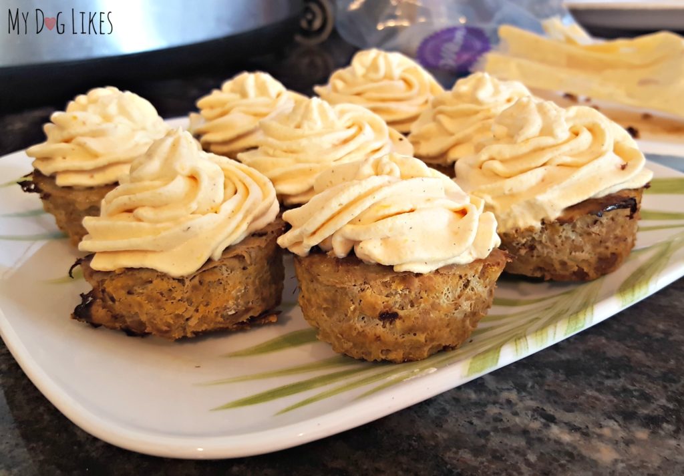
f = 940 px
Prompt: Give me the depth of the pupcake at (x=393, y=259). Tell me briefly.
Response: The pupcake at (x=393, y=259) is at a depth of 11.4 inches.

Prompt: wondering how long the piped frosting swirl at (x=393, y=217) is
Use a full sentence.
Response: At full length, the piped frosting swirl at (x=393, y=217) measures close to 2.6 inches.

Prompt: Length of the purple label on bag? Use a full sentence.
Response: At full length, the purple label on bag measures close to 2.0 inches.

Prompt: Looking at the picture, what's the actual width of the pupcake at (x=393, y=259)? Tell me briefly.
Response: The pupcake at (x=393, y=259) is approximately 2.8 inches in width.

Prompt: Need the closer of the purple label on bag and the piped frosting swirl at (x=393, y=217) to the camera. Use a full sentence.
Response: Between the piped frosting swirl at (x=393, y=217) and the purple label on bag, the nearer to the camera turns out to be the piped frosting swirl.

